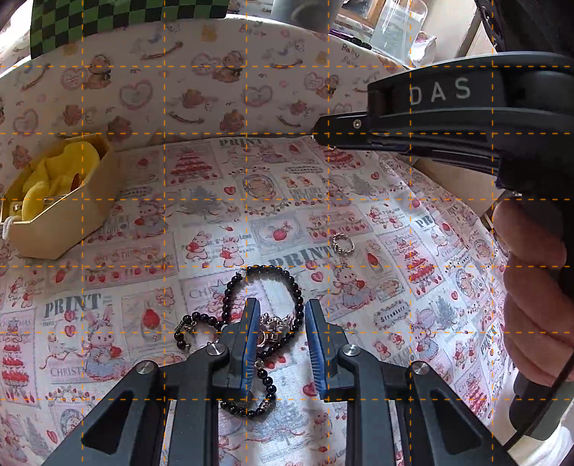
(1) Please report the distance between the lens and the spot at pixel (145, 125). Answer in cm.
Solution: 19.9cm
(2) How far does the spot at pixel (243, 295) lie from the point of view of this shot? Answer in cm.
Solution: 14.7cm
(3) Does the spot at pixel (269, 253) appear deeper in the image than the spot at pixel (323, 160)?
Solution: no
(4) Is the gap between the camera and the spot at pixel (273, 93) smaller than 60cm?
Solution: yes
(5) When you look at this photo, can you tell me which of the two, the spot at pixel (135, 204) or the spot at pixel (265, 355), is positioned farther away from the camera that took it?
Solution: the spot at pixel (135, 204)
